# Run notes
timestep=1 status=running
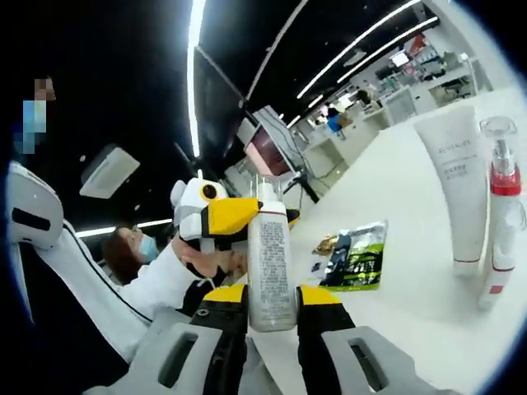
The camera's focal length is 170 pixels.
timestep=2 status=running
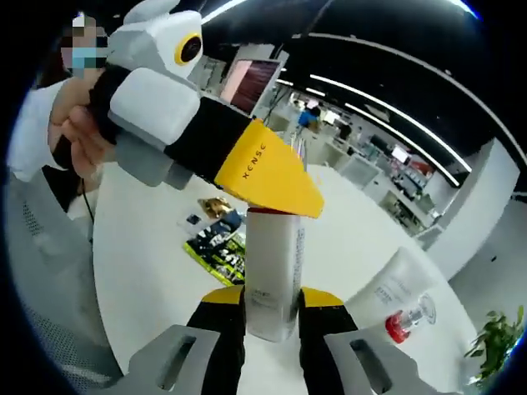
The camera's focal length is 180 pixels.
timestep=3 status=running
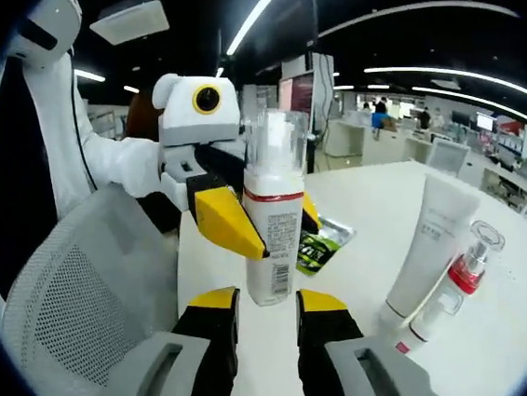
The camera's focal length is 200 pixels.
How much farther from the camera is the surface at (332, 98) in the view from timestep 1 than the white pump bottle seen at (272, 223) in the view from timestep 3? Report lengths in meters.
4.25 m

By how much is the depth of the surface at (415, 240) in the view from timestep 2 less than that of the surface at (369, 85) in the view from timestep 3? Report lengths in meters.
2.77 m

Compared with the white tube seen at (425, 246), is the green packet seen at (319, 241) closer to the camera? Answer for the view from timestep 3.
No

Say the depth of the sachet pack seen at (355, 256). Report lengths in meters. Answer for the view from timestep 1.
Approx. 0.29 m

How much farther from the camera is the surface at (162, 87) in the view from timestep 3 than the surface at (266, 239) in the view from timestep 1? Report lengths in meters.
0.03 m

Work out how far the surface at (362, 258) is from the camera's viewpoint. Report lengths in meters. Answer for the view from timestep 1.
Approx. 0.27 m

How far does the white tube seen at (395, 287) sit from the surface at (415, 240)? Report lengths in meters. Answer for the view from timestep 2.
Approx. 1.84 m

